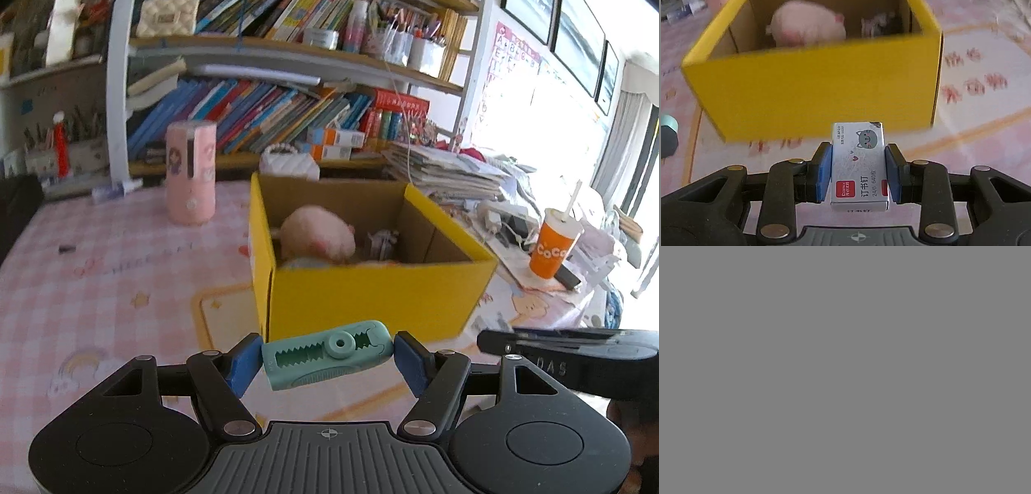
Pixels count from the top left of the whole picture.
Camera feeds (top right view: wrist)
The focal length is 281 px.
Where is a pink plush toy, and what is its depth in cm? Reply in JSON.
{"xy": [807, 24], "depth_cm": 36.9}
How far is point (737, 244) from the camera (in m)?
0.049
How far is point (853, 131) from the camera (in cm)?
13.9
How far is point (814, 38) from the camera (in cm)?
37.7
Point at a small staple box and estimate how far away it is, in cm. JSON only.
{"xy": [859, 165], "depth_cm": 12.7}
